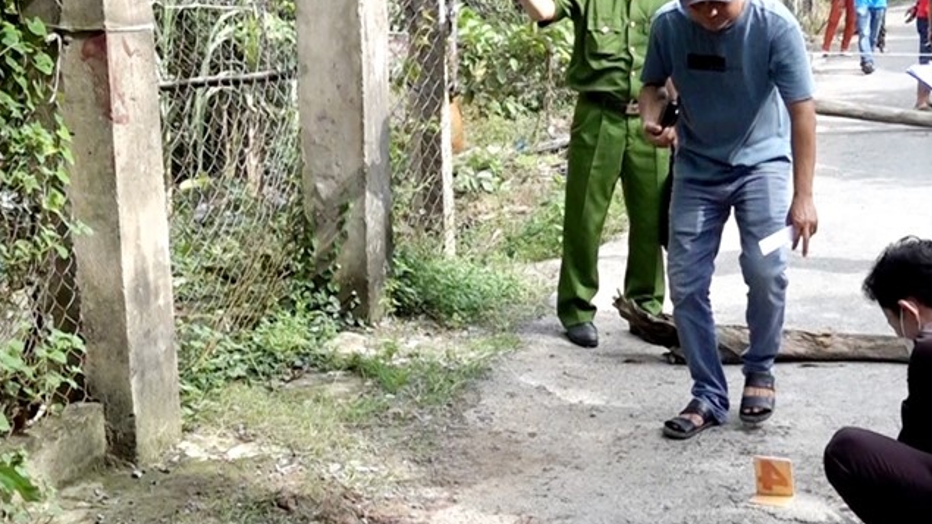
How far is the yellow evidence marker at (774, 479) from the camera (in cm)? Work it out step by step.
Edges: (773, 457), (773, 503)
Real size parallel to the image plane ≈ 15.3 cm
Size in the image = 503 - 457 = 46 px
Focal length ≈ 1380 px
Distance from the camera = focal length · real size / size in the image = 1380 · 15.3 / 46 = 459.0 cm
